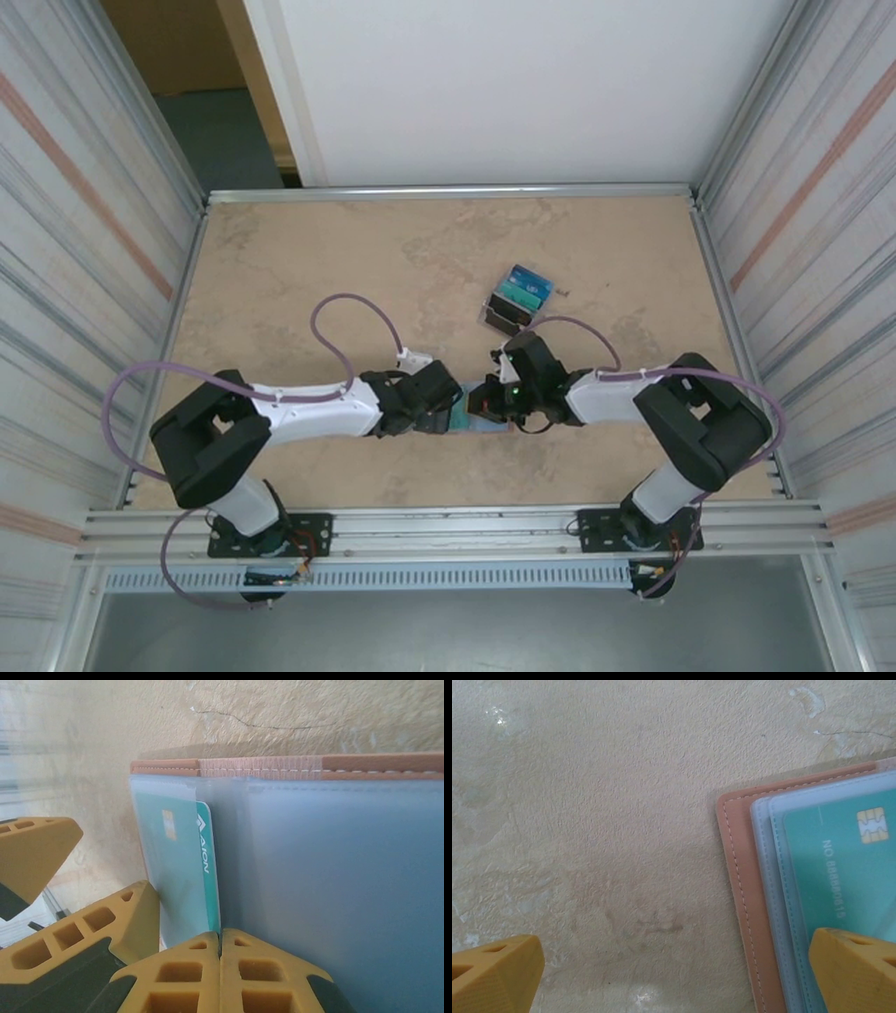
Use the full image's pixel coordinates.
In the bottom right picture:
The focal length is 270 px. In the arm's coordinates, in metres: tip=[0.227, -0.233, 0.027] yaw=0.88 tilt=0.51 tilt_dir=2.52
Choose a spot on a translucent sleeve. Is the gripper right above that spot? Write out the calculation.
Translucent sleeve: pixel (778, 909)
Going straight down, the gripper lands at: (674, 933)
Error right in the image ~ 0.040 m
Error up in the image ~ 0.010 m
Image right, in the arm's axes = (cos(yaw), sin(yaw)) = (cos(0.88), sin(0.88)) = (0.637, 0.771)
Image up, in the arm's axes = (-sin(yaw), cos(yaw)) = (-0.771, 0.637)
Move = error right * image right + error up * image up = 0.040 * (0.637, 0.771) + 0.010 * (-0.771, 0.637) = (0.018, 0.037) m
Goal = tip + move = (0.227, -0.233) + (0.018, 0.037) = (0.245, -0.196) m
Distance to move = sqrt(0.018**2 + 0.037**2) = 0.041 m
Lined up (within 0.02 m)? 0.041 >= 0.02, so no
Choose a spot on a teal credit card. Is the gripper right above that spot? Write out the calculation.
Teal credit card: pixel (840, 875)
Going straight down, the gripper lands at: (674, 933)
Error right in the image ~ 0.057 m
Error up in the image ~ 0.024 m
Image right, in the arm's axes = (cos(yaw), sin(yaw)) = (cos(0.88), sin(0.88)) = (0.637, 0.771)
Image up, in the arm's axes = (-sin(yaw), cos(yaw)) = (-0.771, 0.637)
Move = error right * image right + error up * image up = 0.057 * (0.637, 0.771) + 0.024 * (-0.771, 0.637) = (0.018, 0.059) m
Goal = tip + move = (0.227, -0.233) + (0.018, 0.059) = (0.245, -0.174) m
Distance to move = sqrt(0.018**2 + 0.059**2) = 0.062 m
Lined up (within 0.02 m)? 0.062 >= 0.02, so no
